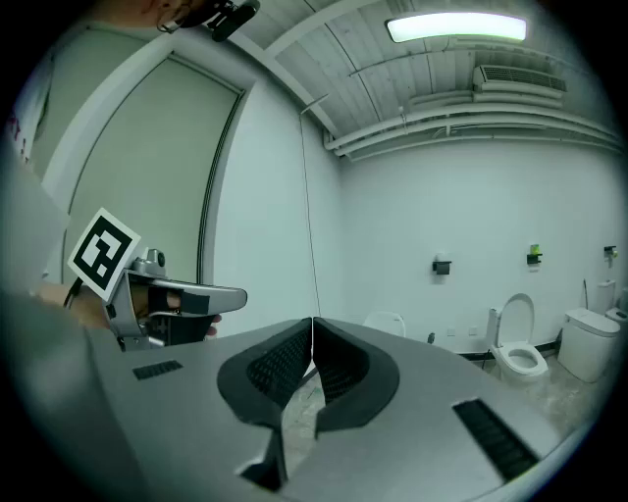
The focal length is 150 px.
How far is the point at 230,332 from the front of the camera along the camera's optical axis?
2.090 feet

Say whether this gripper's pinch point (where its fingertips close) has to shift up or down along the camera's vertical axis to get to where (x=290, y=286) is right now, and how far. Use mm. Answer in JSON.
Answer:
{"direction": "down", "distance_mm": 223}

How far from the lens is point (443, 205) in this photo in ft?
4.126

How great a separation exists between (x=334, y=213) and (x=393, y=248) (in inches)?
31.50

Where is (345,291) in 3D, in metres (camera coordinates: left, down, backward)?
(-0.404, 0.559, -1.856)

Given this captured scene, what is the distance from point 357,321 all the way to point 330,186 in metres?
1.697

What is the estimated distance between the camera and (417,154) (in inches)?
55.00

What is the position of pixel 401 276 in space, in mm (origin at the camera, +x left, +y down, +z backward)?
(-964, 314, -1489)

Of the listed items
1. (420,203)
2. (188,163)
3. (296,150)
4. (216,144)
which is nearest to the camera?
(188,163)

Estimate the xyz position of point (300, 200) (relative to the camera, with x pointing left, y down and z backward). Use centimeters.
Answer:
(11.6, -40.4, -120.4)

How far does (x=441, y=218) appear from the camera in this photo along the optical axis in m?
1.272

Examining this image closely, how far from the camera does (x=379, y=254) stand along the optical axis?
165.3cm

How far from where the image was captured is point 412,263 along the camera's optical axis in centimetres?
143.4

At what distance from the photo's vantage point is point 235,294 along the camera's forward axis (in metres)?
0.147

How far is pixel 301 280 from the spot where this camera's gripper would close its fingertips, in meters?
1.064

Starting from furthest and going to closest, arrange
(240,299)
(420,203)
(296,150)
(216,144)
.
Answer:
(420,203) > (296,150) > (216,144) > (240,299)

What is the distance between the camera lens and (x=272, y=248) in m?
0.929

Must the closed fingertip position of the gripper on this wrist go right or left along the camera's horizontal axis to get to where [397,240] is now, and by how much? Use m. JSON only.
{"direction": "right", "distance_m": 0.943}

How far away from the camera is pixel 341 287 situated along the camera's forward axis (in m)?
1.755

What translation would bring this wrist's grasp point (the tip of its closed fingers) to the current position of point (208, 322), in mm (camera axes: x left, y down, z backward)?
(108, 27, -25)

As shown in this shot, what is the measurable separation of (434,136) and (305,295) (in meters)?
2.269

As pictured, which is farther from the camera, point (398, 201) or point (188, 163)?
point (398, 201)

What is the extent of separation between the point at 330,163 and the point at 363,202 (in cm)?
66.1

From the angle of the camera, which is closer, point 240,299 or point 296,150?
point 240,299

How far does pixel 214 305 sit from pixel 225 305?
0.039 ft

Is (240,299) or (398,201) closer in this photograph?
(240,299)

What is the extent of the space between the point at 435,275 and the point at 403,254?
0.403 meters
